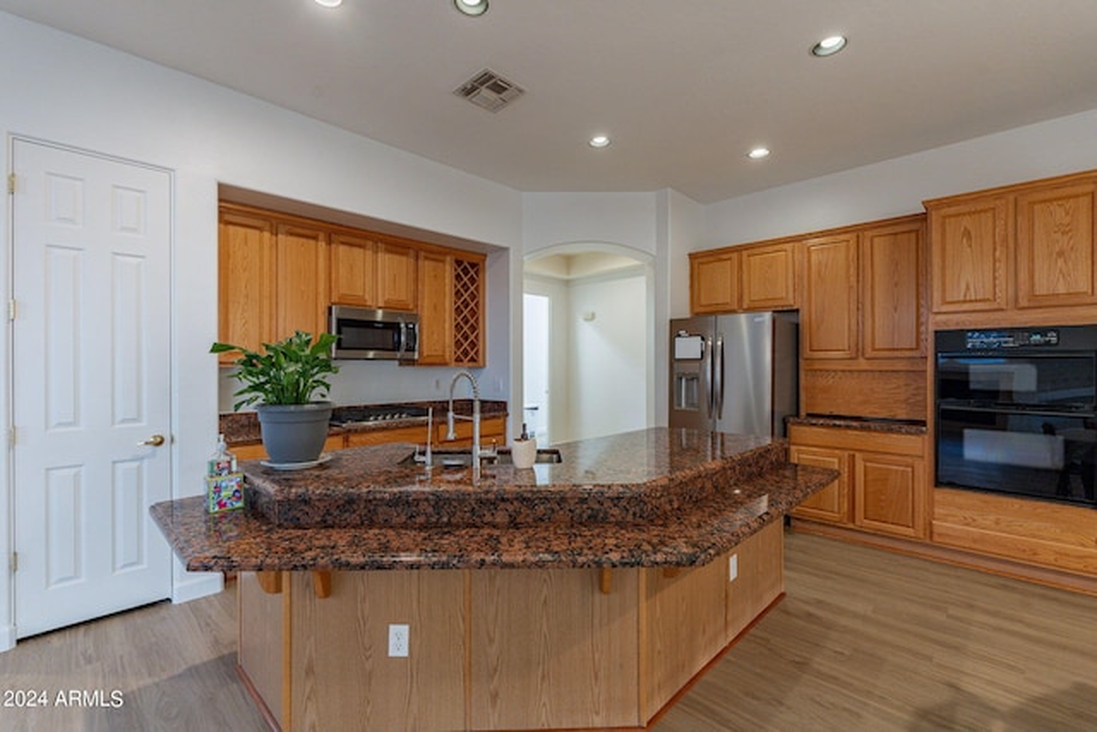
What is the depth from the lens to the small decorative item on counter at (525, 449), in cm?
207.2
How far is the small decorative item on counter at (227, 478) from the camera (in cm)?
194.8
